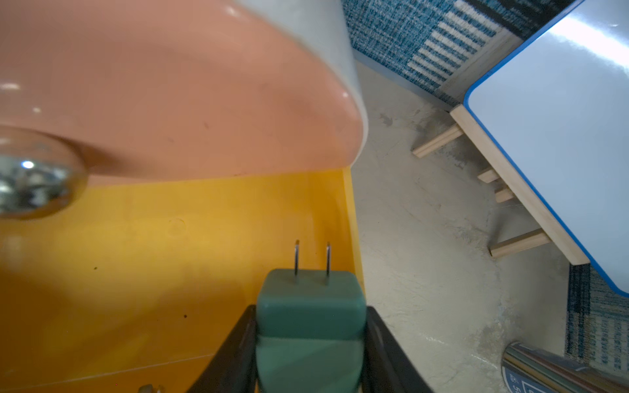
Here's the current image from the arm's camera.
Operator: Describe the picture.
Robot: A dark gripper holds a green two-pronged plug over a yellow surface, with a pale floor, a white blue-edged table with wooden legs and a patterned blue textile nearby.
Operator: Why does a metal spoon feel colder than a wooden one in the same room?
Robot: Metal conducts heat away from your hand faster than wood does.
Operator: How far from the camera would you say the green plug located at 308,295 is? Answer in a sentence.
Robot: The z-distance from the camera to the green plug located at 308,295 is 7.5 centimeters.
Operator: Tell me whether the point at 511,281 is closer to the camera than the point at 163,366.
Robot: No
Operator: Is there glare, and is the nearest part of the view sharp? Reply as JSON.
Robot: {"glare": true, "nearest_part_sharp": false}
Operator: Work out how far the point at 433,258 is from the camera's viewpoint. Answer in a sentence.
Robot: The camera's distance to the point at 433,258 comes out to 31.5 centimeters.
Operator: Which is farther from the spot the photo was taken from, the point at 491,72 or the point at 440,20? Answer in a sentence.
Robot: Out of the point at 491,72 and the point at 440,20, the one further from the camera is the point at 440,20.
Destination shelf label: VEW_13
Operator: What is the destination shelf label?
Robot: It is VEW_13.
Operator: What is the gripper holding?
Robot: It is holding a green block-shaped plug with two thin metal prongs.
